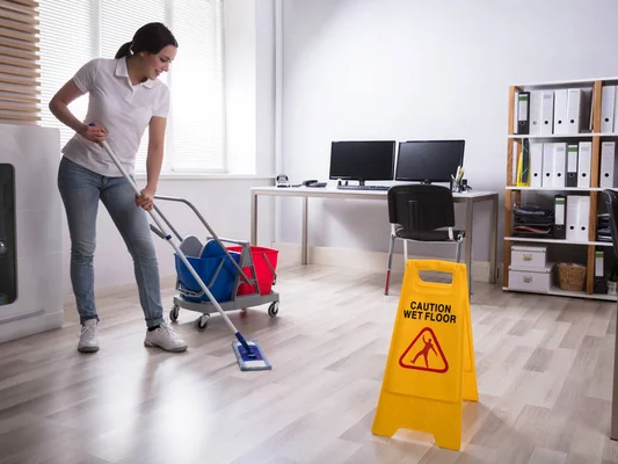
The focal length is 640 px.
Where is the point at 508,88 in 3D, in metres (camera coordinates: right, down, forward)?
(1.33, -0.96, 4.29)

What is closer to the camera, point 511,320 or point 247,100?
point 511,320

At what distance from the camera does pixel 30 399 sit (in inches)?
86.0

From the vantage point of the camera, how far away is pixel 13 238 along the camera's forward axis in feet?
9.56

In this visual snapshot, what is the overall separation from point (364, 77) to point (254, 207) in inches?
53.4

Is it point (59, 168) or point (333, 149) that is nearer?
point (59, 168)

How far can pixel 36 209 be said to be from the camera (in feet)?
9.81

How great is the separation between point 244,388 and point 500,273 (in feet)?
9.04

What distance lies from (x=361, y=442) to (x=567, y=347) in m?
1.47

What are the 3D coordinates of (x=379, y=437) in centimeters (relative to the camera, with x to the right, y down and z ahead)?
(21, 62, 193)

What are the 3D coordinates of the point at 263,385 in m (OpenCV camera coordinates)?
(-0.17, 0.57, 2.37)

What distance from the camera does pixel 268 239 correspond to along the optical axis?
18.3ft

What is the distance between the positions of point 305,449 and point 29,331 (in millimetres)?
1765

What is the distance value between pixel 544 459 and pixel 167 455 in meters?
1.05

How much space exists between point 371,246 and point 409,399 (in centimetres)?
324

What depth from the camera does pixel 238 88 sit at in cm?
530

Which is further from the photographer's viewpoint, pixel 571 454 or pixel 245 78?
pixel 245 78

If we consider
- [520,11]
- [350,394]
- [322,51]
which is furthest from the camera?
[322,51]

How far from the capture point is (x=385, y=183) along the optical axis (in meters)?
4.93

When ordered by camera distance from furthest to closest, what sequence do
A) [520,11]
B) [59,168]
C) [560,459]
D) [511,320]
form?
[520,11] → [511,320] → [59,168] → [560,459]

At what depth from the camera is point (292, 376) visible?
247cm

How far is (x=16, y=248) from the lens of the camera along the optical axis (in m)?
2.91

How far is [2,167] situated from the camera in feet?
9.36
